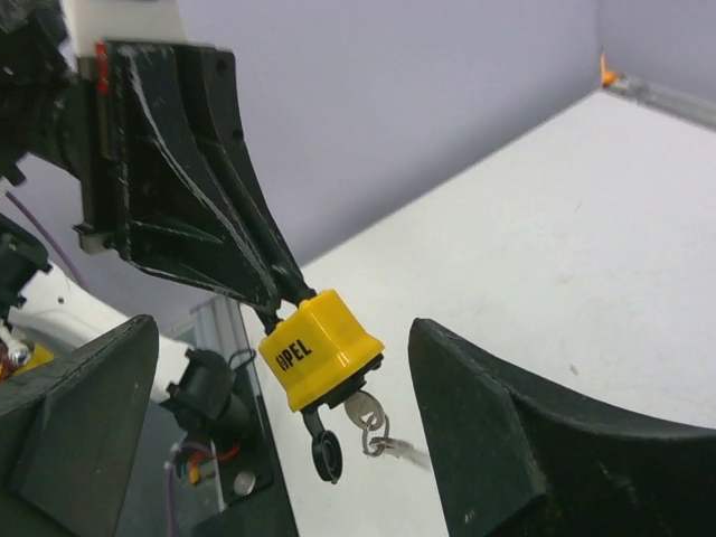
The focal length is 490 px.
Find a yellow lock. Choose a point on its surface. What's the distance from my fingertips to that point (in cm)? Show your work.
Where the fingertips would meet: pixel (281, 327), depth ~ 14.9 cm
Yellow lock: pixel (320, 347), depth ~ 19.1 cm
Ahead = object depth - fingertip depth = 19.1 - 14.9 = 4.2 cm
Right of the fingertips ~ 1.4 cm
Down from the fingertips ~ 1.3 cm
Straight-line distance = sqrt(ahead**2 + right**2 + down**2) = sqrt(4.2**2 + 1.4**2 + 1.3**2) = 4.6 cm
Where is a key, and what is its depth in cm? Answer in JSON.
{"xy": [363, 407], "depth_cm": 20.4}
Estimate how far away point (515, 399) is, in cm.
8.3
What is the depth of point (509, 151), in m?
0.80
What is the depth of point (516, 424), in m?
0.08
